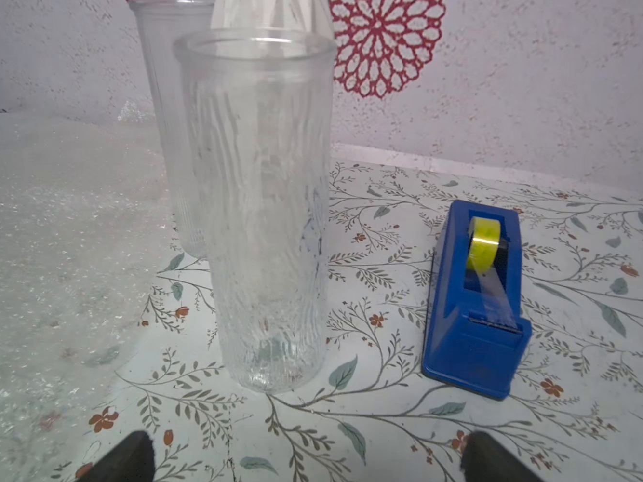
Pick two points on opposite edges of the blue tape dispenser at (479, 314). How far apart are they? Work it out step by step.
Physical size ≈ 15.4 cm
Endpoints: (472, 390), (490, 206)
Size in pixels = sqrt((490 - 472)^2 + (390 - 206)^2) = 185 px
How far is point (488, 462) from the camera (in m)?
0.084
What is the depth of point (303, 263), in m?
0.174
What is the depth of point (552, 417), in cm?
23.1
